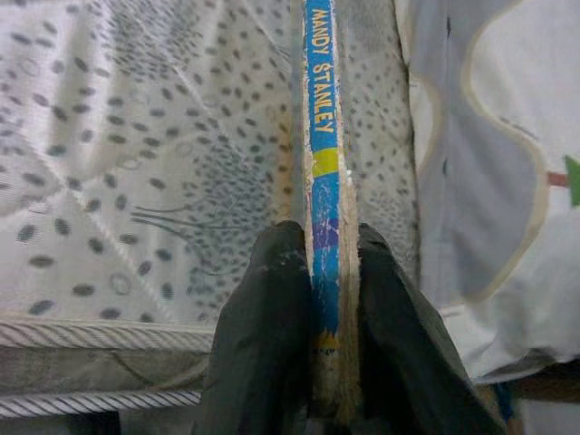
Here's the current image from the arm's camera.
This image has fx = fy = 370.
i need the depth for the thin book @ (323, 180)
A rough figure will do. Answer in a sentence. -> That's 8 cm.
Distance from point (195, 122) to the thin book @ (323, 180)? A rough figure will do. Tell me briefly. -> approx 19 cm
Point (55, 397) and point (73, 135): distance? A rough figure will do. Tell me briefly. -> Estimated: 14 cm.
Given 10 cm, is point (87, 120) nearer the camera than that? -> no
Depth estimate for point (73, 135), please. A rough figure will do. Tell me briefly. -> Looks like 20 cm.
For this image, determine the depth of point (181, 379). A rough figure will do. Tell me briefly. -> Estimated at 22 cm.
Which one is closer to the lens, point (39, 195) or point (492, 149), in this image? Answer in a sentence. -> Point (39, 195) is closest.
